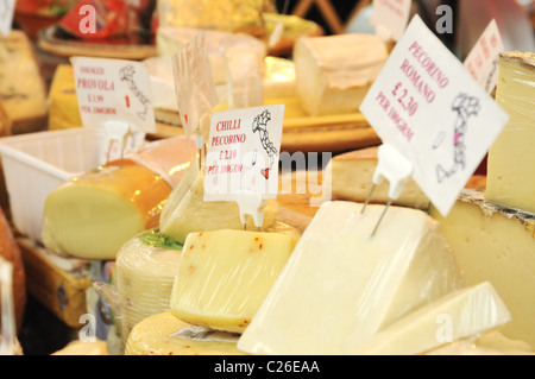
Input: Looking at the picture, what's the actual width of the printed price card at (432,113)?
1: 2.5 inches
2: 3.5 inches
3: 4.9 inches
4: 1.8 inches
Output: 2
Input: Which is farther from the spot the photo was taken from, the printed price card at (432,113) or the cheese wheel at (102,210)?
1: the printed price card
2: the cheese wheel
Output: 2
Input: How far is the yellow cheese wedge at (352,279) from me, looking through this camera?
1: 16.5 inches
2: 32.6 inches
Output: 2
